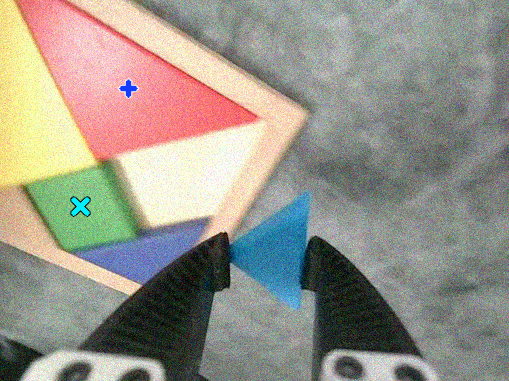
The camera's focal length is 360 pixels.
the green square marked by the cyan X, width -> 38 mm.
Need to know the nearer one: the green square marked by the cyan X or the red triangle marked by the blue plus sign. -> The red triangle.
